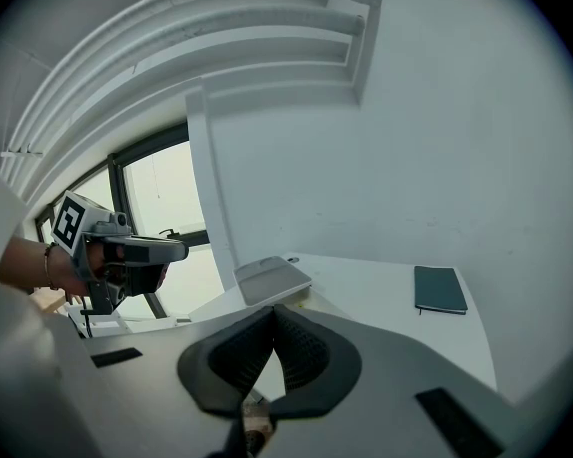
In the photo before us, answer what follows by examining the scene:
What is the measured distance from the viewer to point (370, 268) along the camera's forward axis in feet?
1.801

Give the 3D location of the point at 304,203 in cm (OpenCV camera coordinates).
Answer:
(10.3, -14.5, 84.9)

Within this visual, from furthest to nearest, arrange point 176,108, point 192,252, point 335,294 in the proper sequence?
point 192,252 → point 176,108 → point 335,294

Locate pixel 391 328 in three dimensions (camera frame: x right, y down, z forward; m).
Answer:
(0.252, 0.234, 0.281)

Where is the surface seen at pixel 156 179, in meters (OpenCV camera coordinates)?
(-1.013, -0.394, 0.922)

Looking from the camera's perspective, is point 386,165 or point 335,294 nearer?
point 335,294

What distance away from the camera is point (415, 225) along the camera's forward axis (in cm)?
60.5

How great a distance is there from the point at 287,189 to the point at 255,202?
0.624 ft

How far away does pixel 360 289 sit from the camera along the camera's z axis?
45.0 cm

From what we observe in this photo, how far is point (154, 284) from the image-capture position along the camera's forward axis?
0.571 ft

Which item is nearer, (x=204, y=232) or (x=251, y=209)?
(x=251, y=209)

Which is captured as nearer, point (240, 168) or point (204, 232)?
point (240, 168)

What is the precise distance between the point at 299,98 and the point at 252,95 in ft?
0.892

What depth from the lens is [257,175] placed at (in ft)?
2.564

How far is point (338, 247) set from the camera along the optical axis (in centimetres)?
92.8

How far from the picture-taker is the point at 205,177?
2.320ft

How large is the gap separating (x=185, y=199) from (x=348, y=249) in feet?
4.016

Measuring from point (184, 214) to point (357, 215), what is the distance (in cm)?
124.1

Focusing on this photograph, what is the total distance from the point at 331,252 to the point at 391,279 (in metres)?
0.480

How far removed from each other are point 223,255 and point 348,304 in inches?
26.52

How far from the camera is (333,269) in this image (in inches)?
23.89

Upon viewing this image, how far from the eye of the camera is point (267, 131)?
74.1cm

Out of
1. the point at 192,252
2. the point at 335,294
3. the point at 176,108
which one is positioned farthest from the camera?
the point at 192,252
